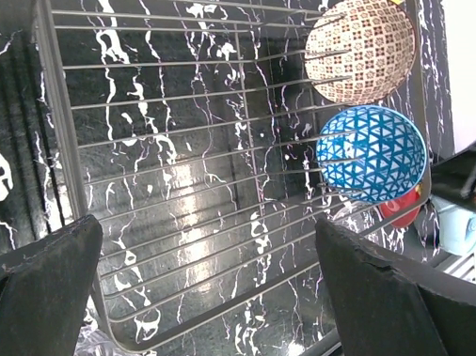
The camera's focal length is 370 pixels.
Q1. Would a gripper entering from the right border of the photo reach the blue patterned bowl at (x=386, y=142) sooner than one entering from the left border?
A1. yes

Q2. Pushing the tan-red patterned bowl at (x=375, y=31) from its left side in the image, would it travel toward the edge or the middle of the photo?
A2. the edge

